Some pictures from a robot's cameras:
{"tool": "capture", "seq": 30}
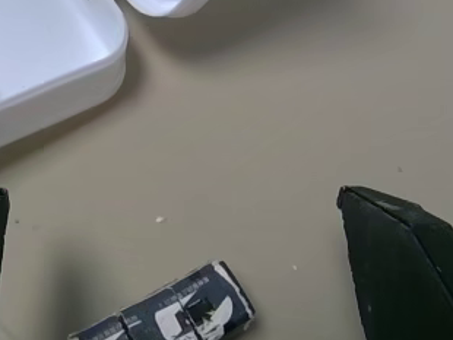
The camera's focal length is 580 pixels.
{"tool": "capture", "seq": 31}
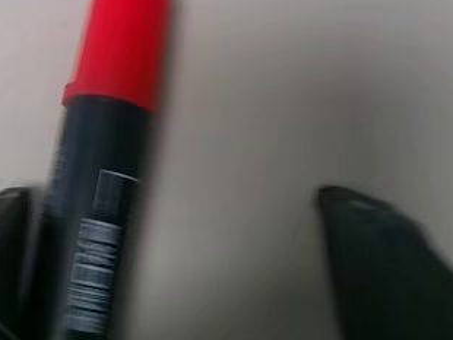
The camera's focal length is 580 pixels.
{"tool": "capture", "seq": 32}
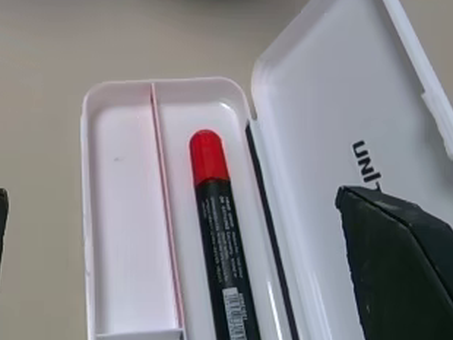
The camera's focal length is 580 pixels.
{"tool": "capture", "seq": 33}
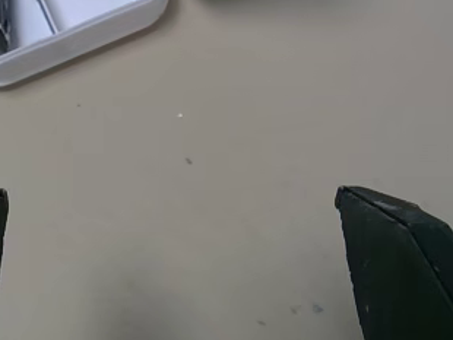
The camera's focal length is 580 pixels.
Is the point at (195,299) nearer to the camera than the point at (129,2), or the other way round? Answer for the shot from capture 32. the point at (195,299)
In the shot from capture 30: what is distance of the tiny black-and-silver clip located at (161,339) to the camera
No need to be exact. 14 centimetres
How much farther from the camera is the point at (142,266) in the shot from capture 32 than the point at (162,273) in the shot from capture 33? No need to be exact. 6 centimetres
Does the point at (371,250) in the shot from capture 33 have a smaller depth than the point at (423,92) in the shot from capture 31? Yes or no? yes
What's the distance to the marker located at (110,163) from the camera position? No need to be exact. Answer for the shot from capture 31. 12 centimetres
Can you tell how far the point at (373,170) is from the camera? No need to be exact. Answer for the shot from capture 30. 17 centimetres
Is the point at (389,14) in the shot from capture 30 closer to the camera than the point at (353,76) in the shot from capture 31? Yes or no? no
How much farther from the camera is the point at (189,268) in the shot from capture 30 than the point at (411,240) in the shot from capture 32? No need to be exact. 5 centimetres
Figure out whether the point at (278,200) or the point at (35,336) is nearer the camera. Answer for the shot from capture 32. the point at (35,336)
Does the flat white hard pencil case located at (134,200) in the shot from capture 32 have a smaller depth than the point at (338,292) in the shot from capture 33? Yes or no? no
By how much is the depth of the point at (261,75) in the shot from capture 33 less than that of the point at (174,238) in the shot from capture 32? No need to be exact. 4 centimetres
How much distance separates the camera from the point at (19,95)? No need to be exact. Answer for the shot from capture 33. 20 centimetres
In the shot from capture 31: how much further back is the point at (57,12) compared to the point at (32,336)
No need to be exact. 3 centimetres
